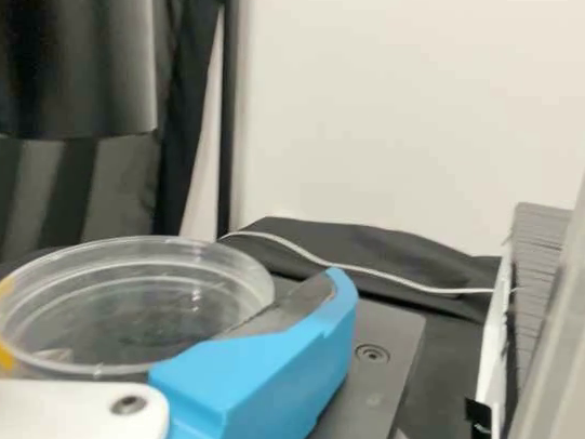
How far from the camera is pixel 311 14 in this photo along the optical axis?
798 mm

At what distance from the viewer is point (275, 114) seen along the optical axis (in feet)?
2.932

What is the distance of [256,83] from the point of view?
88.8 cm

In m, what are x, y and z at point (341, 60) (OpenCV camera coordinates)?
(0.079, -0.260, 0.806)

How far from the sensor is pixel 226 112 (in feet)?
3.009

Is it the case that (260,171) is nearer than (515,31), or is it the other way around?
(515,31)

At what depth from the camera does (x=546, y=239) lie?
0.296 meters

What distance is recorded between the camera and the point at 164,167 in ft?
3.428

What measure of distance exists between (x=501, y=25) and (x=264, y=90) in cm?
39.2

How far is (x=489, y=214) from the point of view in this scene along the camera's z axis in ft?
2.611

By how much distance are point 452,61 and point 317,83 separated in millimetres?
220

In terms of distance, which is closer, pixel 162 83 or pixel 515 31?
pixel 515 31

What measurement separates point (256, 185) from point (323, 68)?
259 millimetres

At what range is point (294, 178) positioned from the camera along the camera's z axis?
3.023ft

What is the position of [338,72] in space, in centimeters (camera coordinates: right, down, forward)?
(7.7, -24.2, 81.7)

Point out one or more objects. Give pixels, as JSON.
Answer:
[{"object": "petri dish", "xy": [132, 310]}, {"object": "black tube", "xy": [62, 56]}]

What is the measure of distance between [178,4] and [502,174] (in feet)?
2.079
